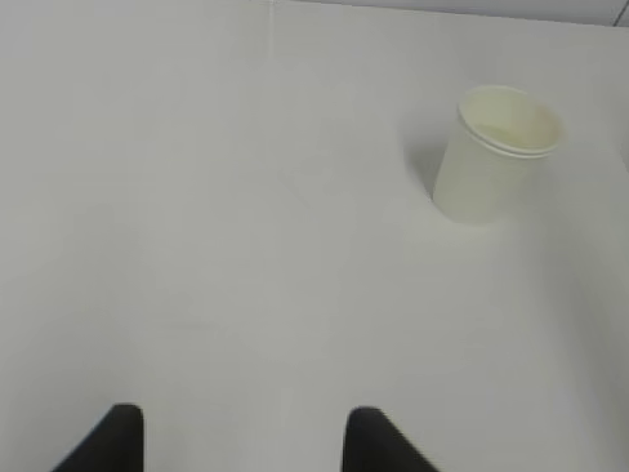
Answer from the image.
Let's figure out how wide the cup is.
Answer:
5.9 cm
